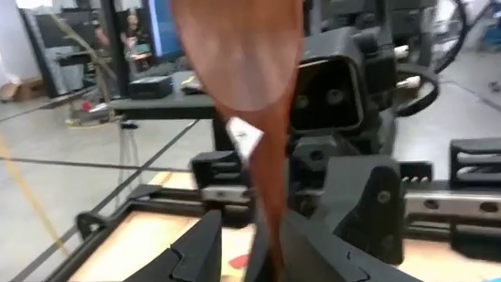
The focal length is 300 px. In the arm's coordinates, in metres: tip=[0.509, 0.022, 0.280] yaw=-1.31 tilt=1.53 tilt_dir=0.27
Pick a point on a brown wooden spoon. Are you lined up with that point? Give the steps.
Brown wooden spoon: pixel (248, 63)
Spot straight below the gripper: (248, 219)
Gap right in the picture ~ 0.004 m
Gap up in the picture ~ 0.009 m
Picture right, in the arm's axes = (cos(yaw), sin(yaw)) = (cos(-1.31), sin(-1.31)) = (0.258, -0.966)
Picture up, in the arm's axes = (-sin(yaw), cos(yaw)) = (0.966, 0.258)
Move = gap right * picture right + gap up * picture up = 0.004 * (0.258, -0.966) + 0.009 * (0.966, 0.258) = (0.010, -0.002) m
New position = tip + move = (0.509, 0.022) + (0.010, -0.002) = (0.519, 0.020) m
Length of the move = sqrt(0.010**2 + (-0.002)**2) = 0.010 m
Lined up (within 0.02 m)? 0.010 < 0.02, so yes
